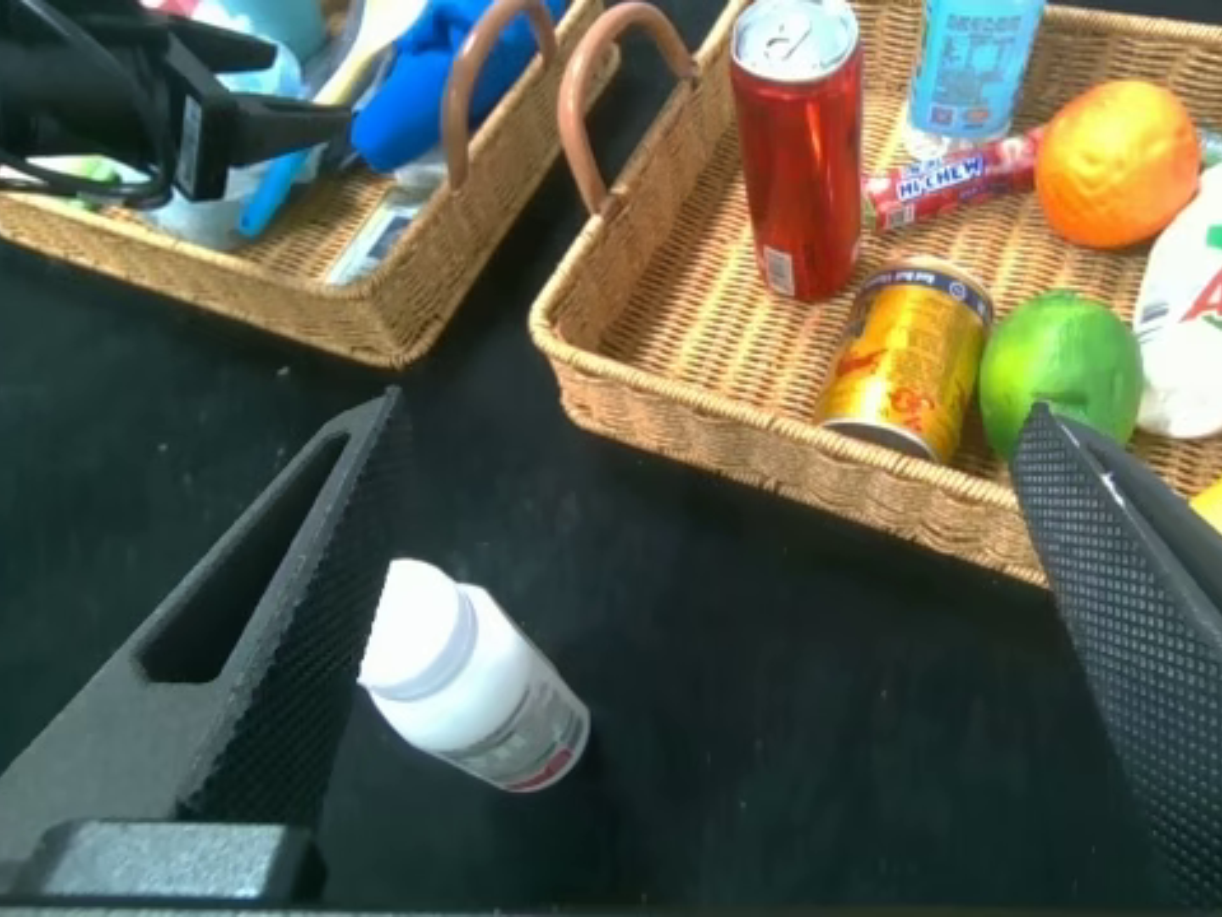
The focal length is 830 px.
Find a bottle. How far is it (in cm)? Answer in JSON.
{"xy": [472, 686], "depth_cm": 26.1}
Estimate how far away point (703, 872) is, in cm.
33.2
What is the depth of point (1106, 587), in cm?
10.3
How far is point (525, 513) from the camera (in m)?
0.43
